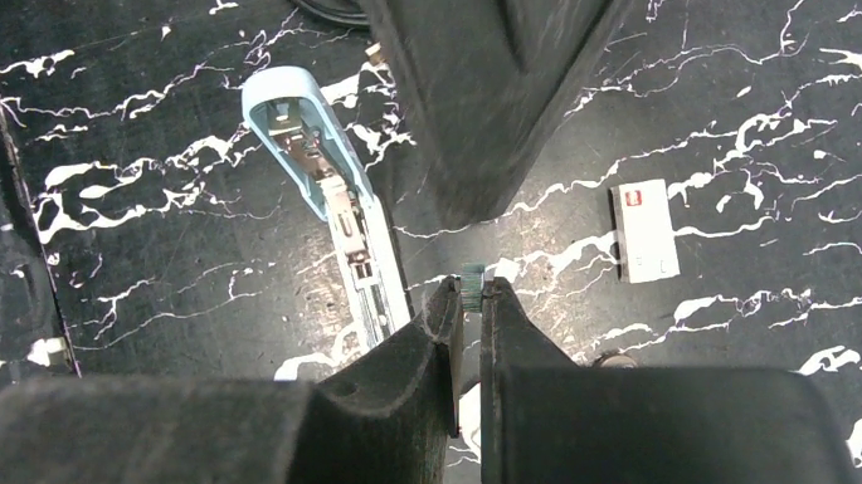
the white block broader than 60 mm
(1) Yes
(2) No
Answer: 2
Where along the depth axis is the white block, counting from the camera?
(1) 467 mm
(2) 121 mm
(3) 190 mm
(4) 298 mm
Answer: 4
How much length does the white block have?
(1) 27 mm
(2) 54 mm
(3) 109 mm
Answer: 2
